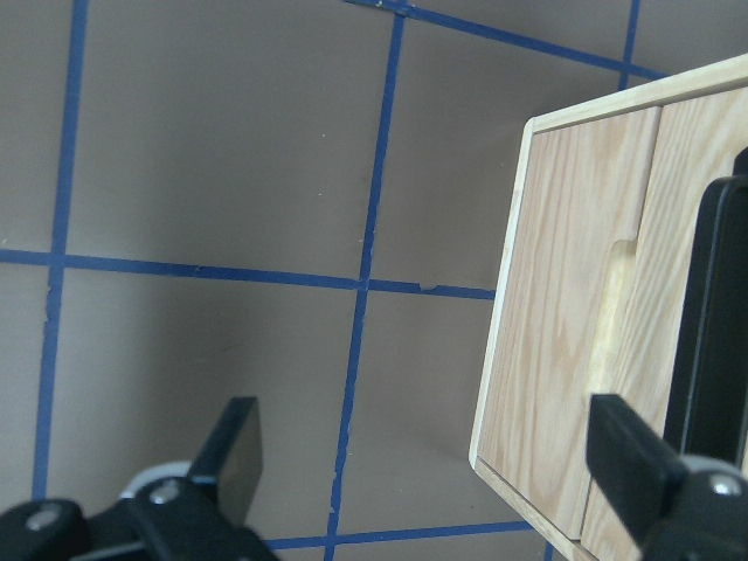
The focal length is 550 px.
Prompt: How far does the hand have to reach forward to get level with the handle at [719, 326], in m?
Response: The gripper's remaining advance to be level with the handle at [719, 326] is 0.115 metres.

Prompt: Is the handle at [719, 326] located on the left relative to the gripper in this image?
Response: No.

